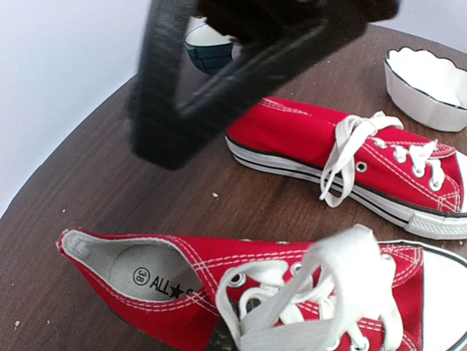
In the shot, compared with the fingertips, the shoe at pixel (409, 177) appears higher.
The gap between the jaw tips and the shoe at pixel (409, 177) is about 129 millimetres.
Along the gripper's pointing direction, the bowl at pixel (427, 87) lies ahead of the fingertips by 205 millimetres.
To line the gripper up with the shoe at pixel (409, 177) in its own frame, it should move 108 millimetres to the right and 35 millimetres up.
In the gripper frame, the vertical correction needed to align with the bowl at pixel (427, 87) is 101 millimetres up.
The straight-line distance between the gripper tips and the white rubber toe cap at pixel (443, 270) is 110 millimetres.
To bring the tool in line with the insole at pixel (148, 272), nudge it left.
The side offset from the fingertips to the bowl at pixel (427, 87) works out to 237 millimetres to the right.
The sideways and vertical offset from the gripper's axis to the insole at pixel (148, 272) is 64 millimetres to the left and 31 millimetres down.
